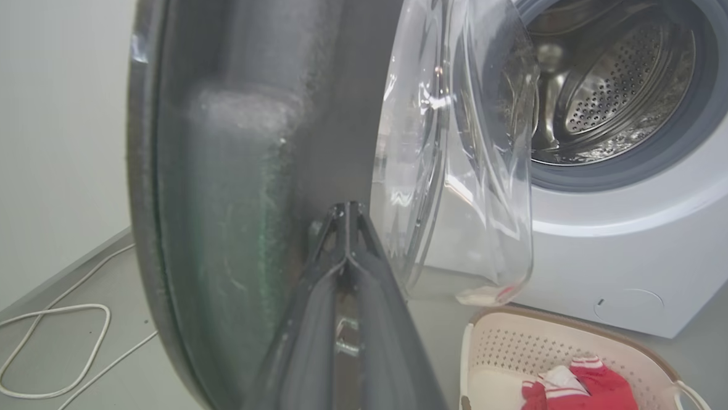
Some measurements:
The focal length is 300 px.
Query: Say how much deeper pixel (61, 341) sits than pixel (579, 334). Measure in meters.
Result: Approx. 0.130 m
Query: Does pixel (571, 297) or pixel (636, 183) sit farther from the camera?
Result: Pixel (571, 297)
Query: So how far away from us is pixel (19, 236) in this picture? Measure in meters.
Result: Approx. 0.620 m
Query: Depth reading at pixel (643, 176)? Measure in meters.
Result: Approx. 0.483 m
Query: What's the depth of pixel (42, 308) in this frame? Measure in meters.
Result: Approx. 0.710 m
